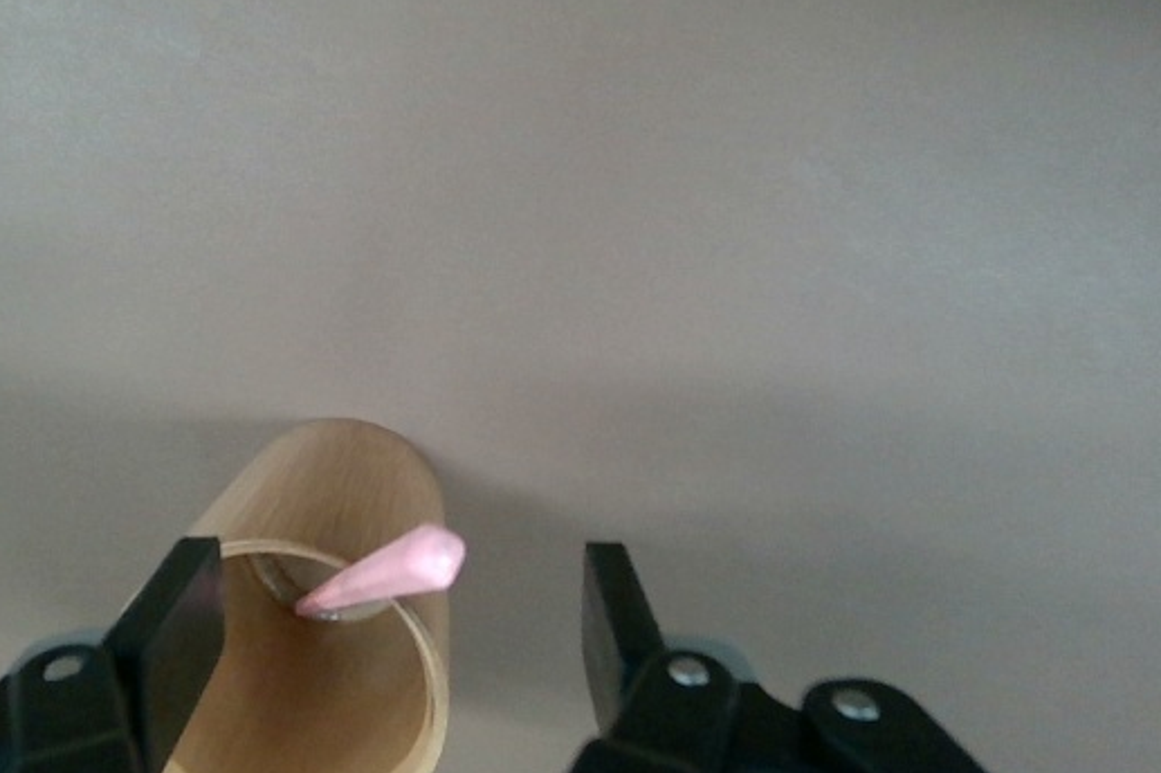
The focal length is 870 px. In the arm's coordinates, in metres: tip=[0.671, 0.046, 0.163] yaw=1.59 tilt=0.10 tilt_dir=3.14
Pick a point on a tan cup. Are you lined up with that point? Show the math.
Tan cup: pixel (317, 708)
Spot straight below the gripper: (413, 550)
Error right in the image ~ -0.033 m
Error up in the image ~ -0.073 m
Image right, in the arm's axes = (cos(yaw), sin(yaw)) = (cos(1.59), sin(1.59)) = (-0.019, 1.000)
Image up, in the arm's axes = (-sin(yaw), cos(yaw)) = (-1.000, -0.019)
Move = error right * image right + error up * image up = -0.033 * (-0.019, 1.000) + (-0.073) * (-1.000, -0.019) = (0.074, -0.032) m
New position = tip + move = (0.671, 0.046) + (0.074, -0.032) = (0.745, 0.014) m
Distance to move = sqrt(0.074**2 + (-0.032)**2) = 0.081 m
Lined up (within 0.02 m)? 0.081 >= 0.02, so no
